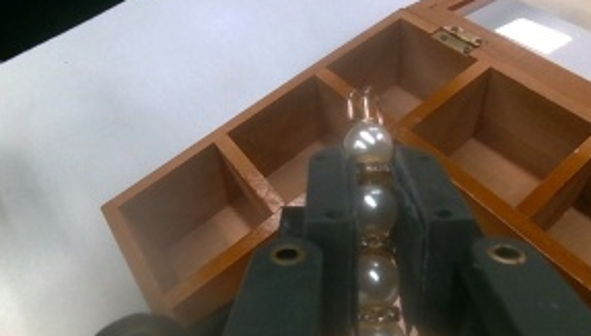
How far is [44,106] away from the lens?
35.7cm

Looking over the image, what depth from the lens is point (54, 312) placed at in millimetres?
246

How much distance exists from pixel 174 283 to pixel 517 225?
15.3 centimetres

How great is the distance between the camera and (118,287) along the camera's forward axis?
24.6 centimetres

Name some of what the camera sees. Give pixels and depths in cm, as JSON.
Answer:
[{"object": "pearl pin", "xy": [371, 209], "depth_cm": 8.7}]

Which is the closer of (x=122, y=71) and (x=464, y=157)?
(x=464, y=157)

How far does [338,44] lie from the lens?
32.3 cm

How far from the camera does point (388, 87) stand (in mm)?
281

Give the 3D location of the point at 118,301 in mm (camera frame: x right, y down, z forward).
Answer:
(-91, 69, 241)

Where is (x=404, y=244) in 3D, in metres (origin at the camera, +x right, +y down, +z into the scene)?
(0.020, 0.014, 0.081)

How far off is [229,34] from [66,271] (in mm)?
207

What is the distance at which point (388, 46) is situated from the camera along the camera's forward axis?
0.257 m

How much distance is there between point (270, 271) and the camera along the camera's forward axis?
0.219 ft

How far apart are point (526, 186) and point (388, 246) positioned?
17.0 cm

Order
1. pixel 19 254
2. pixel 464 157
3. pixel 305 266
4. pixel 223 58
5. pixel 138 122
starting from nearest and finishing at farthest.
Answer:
pixel 305 266, pixel 464 157, pixel 19 254, pixel 138 122, pixel 223 58

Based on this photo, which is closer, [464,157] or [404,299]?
[404,299]

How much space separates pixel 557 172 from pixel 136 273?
6.87 inches

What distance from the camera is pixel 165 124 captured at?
1.029 ft
